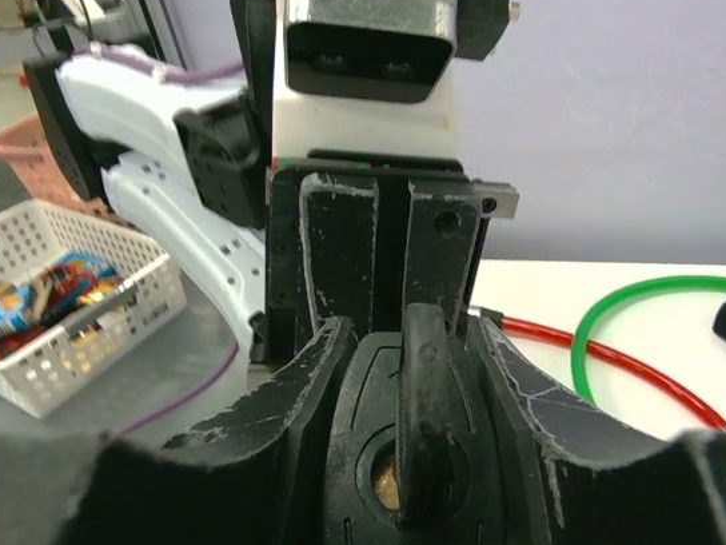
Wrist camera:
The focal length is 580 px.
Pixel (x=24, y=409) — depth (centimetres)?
59.5cm
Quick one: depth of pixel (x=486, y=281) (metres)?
0.645m
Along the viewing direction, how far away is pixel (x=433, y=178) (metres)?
0.172m
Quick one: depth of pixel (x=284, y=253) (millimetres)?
182mm
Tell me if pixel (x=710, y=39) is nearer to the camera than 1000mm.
yep
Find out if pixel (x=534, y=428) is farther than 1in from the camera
yep
